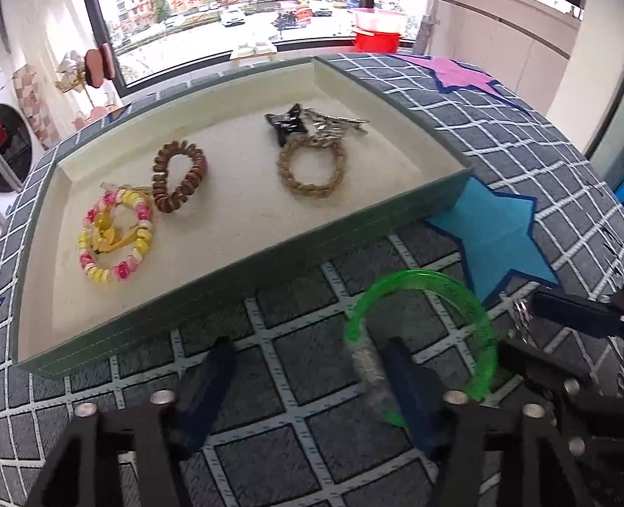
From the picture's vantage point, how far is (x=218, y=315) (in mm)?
131

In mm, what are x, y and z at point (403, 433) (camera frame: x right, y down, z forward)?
(40, 77, 99)

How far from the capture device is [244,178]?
0.180 m

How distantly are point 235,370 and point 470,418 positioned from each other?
0.098 metres

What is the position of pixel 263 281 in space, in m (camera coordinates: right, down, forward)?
(-0.023, 0.013, 0.131)

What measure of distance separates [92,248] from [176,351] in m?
0.101

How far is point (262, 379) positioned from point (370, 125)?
206mm

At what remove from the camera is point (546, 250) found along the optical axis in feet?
0.494

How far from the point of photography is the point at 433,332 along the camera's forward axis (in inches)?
4.92

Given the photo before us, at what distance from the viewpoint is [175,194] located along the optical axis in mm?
158

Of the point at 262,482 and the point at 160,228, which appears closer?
the point at 262,482

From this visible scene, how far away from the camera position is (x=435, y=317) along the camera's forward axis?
0.129 metres

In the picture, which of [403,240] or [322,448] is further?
[403,240]

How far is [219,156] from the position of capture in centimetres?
19.6

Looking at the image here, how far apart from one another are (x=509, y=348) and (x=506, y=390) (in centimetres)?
2.5

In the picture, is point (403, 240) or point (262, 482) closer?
point (262, 482)

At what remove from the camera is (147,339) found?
0.396 ft

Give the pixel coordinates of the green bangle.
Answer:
(424, 330)
